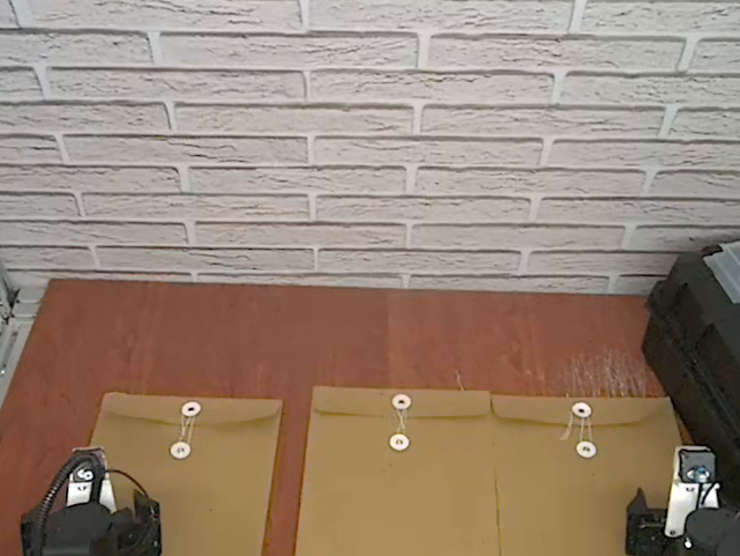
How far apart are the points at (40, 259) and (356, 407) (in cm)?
52.8
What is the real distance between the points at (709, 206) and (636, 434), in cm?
34.1
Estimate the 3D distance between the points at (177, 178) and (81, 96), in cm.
15.5
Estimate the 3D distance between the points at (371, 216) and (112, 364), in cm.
41.1
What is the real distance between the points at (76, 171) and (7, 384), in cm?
30.3
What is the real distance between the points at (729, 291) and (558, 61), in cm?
34.1
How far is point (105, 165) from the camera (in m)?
1.101
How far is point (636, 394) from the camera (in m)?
1.134
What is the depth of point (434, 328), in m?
1.210
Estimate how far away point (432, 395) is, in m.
1.121
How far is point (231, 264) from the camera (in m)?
1.234
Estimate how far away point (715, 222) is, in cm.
117.4
